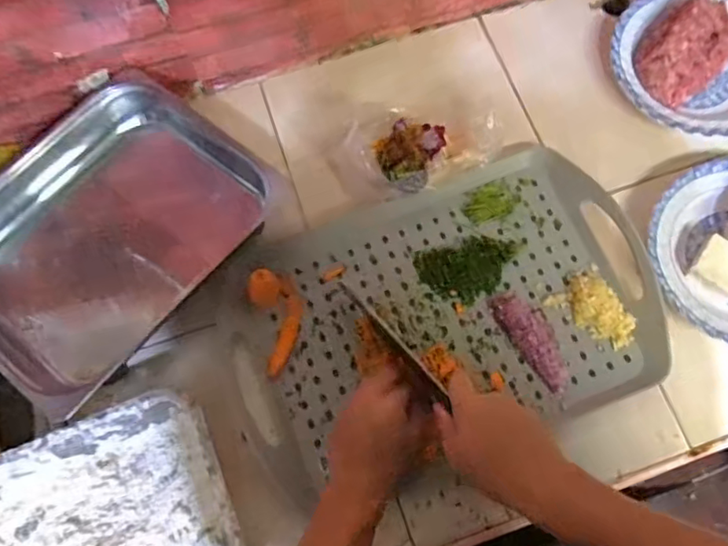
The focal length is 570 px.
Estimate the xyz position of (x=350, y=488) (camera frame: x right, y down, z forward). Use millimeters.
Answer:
(-11, 181, 467)

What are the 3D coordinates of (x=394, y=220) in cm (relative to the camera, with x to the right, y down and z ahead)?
(3.7, -6.0, 66.4)

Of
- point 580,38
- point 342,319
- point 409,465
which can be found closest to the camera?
point 409,465

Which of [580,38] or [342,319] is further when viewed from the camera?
[580,38]

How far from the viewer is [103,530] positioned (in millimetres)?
567

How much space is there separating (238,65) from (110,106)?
0.511 ft

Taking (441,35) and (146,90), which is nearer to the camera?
(146,90)

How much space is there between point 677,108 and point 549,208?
0.199m

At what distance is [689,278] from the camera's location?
590 millimetres

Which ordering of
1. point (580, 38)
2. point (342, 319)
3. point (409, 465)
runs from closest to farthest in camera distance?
1. point (409, 465)
2. point (342, 319)
3. point (580, 38)

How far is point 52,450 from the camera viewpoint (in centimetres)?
57.4

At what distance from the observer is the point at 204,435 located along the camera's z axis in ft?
1.825

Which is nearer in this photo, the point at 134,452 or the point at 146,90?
the point at 134,452

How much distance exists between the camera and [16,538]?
1.895ft

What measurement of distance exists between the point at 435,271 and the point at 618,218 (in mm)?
208

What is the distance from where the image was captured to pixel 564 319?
59.6 cm

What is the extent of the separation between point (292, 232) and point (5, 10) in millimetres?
341

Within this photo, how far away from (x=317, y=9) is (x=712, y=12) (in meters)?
0.465

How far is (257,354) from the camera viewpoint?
0.617m

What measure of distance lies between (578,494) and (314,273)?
1.205ft

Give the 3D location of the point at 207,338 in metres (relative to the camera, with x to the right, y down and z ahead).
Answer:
(-0.162, 0.070, 0.614)

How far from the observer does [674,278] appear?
1.919 ft

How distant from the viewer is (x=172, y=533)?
564 mm
